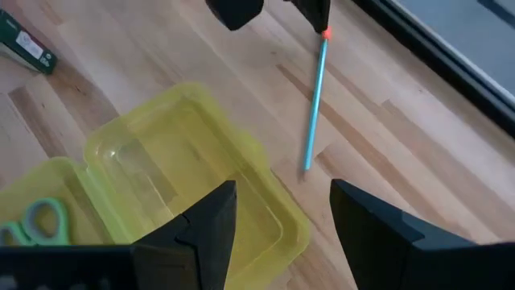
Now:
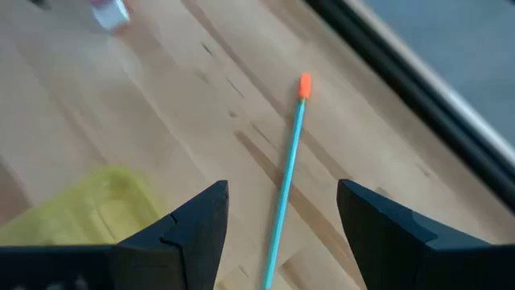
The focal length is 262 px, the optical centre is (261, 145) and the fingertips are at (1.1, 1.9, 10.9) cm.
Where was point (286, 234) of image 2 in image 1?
[318, 134]
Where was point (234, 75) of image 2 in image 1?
[271, 24]
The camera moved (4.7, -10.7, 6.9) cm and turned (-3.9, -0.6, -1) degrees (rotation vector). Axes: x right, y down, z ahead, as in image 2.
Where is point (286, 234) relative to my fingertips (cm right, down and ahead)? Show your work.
Match in image 1: (318, 134)
Lens distortion: small
Corrected for the turn = (318, 134) rotated by (3.9, 0.6, 1) degrees = (322, 117)
Disparity in y = 117 − 234 = -117 px
Pixels from centre = 117 − 145 = -28 px
Depth = (focal length × move down − pixels from centre × move ahead) / disparity = (262 × (-10.7) − (-28) × 6.9) / (-117) = (-2803.4 − (-193.2)) / (-117) = -2610.2 / (-117) = 22.3 cm
Right of the camera = (x − centre x) × depth / focal length = (286 − 261) × 22.3 / 262 = 2.1 cm
Down from the camera = (y − centre y) × depth / focal length = (234 − 145) × 22.3 / 262 = 7.6 cm
From the fingertips = (right, down, depth) − fingertips = (2.1, 7.6, 22.3) − (1.1, 1.9, 10.9) = (1.0, 5.7, 11.4) cm
Between the fingers? no
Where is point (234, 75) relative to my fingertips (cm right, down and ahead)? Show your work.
Match in image 1: (271, 24)
Lens distortion: small
Corrected for the turn = (271, 24) rotated by (3.9, 0.6, 1) degrees = (276, 2)
Disparity in y = 2 − 75 = -73 px
Pixels from centre = 2 − 145 = -143 px
Depth = (focal length × move down − pixels from centre × move ahead) / disparity = (262 × (-10.7) − (-143) × 6.9) / (-73) = (-2803.4 − (-986.7)) / (-73) = -1816.7 / (-73) = 24.9 cm
Right of the camera = (x − centre x) × depth / focal length = (234 − 261) × 24.9 / 262 = -2.6 cm
Down from the camera = (y − centre y) × depth / focal length = (75 − 145) × 24.9 / 262 = -6.7 cm
From the fingertips = (right, down, depth) − fingertips = (-2.6, -6.7, 24.9) − (1.1, 1.9, 10.9) = (-3.7, -8.6, 14.0) cm
Between the fingers? no
